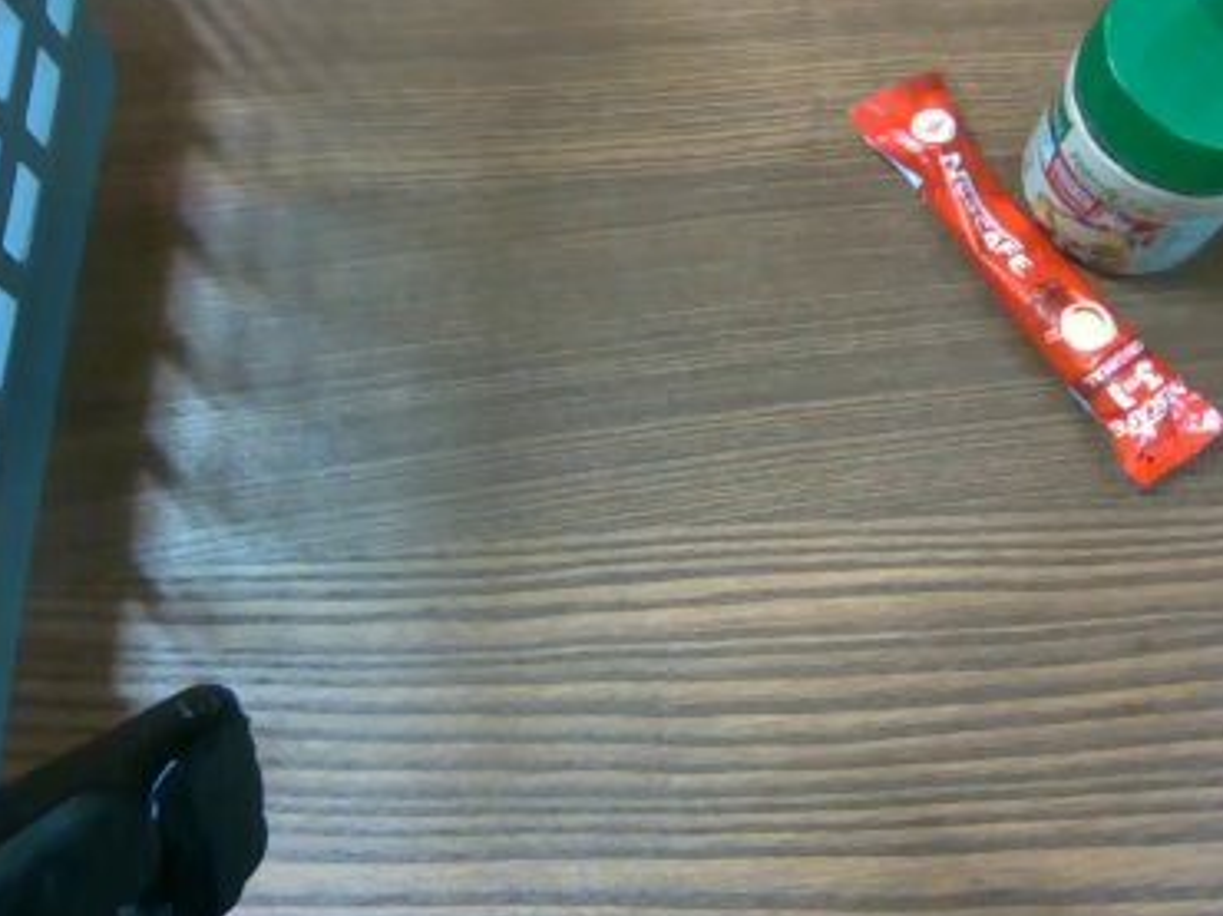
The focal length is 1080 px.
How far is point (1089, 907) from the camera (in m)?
0.29
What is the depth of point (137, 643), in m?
0.31
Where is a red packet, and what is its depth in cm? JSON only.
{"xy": [1158, 415], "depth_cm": 32.5}
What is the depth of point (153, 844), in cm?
8.0
